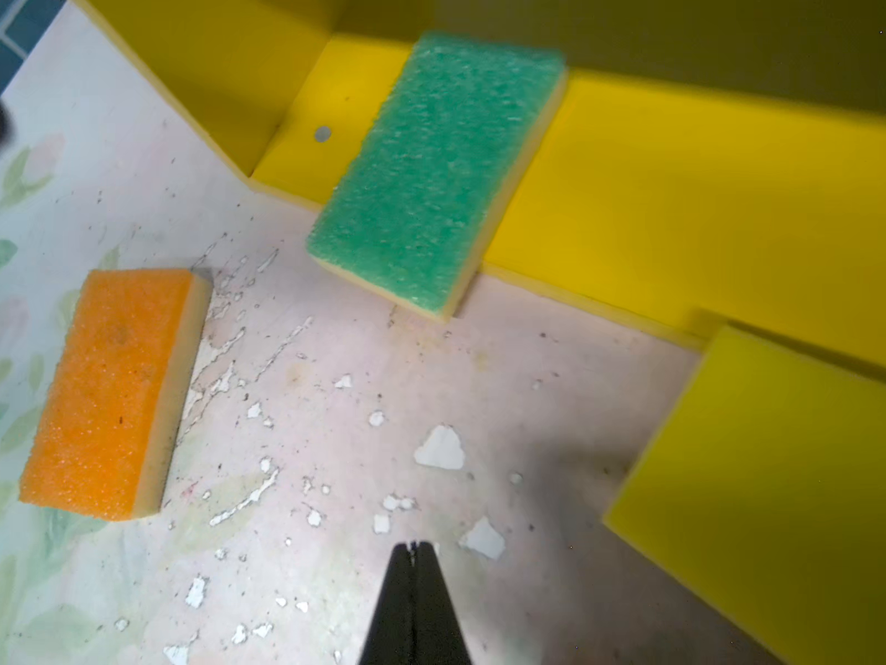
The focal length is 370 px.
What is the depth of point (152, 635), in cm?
17.0
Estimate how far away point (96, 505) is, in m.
0.172
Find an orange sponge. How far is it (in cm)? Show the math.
Pixel: (115, 397)
Edges: (56, 372), (183, 403)
Size in pixels = √((183 - 56)² + (403 - 372)²) = 131 px
Real size ≈ 7.2 cm
Distance from the camera = focal length · real size / size in pixels = 370 · 7.2 / 131 = 20.3 cm
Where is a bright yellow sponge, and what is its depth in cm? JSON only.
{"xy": [788, 489], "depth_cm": 10.2}
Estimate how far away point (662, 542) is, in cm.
10.7
